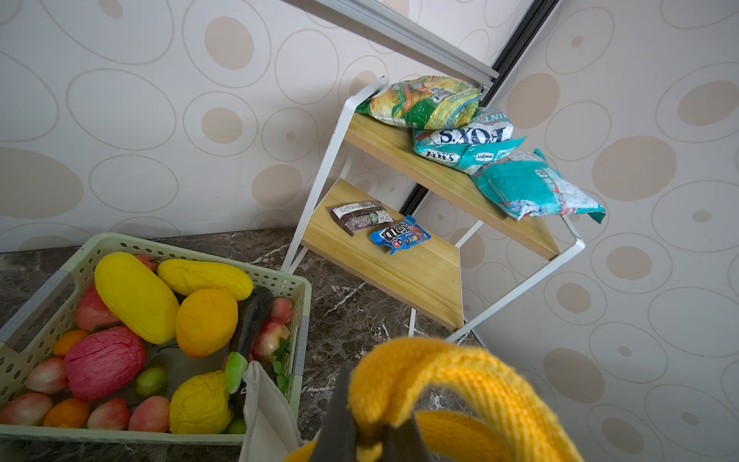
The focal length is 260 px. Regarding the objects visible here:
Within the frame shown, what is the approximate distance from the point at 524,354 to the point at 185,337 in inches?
27.17

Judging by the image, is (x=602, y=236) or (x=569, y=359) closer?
(x=602, y=236)

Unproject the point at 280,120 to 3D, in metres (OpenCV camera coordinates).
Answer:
(-0.147, -0.179, 0.445)

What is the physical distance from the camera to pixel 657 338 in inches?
17.69

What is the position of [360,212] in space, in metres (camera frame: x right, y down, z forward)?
(-0.009, -0.030, 0.443)

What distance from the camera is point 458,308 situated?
1.400 ft

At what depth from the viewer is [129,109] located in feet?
1.098

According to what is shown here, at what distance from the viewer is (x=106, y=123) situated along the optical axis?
33.4 centimetres

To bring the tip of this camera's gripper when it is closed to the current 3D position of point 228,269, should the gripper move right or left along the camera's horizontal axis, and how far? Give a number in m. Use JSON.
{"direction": "left", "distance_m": 0.200}

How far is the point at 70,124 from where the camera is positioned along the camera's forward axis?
31.7 centimetres

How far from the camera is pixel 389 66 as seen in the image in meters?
0.473

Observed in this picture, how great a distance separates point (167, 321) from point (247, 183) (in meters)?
0.265

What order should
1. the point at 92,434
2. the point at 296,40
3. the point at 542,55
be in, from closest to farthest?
1. the point at 92,434
2. the point at 296,40
3. the point at 542,55

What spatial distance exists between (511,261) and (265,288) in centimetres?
55.5

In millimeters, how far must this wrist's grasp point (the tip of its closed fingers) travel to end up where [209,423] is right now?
296

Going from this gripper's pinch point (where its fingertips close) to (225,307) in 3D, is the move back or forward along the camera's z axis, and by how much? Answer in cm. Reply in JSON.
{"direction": "forward", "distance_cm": 23.3}

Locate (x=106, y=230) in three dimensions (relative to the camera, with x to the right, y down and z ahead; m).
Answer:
(-0.425, -0.002, 0.423)

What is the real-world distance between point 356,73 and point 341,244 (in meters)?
0.281

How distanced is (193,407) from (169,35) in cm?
40.1

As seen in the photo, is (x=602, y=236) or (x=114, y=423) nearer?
(x=114, y=423)

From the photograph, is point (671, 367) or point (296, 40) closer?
point (296, 40)

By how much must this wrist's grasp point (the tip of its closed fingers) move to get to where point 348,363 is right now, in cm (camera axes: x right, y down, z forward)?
(-3.0, 16.8, 36.6)

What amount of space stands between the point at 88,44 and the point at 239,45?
0.501 feet

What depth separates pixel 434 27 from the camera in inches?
18.03

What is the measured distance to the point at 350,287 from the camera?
571 mm

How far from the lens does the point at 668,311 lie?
0.436m

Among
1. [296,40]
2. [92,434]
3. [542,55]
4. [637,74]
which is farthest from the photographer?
[542,55]
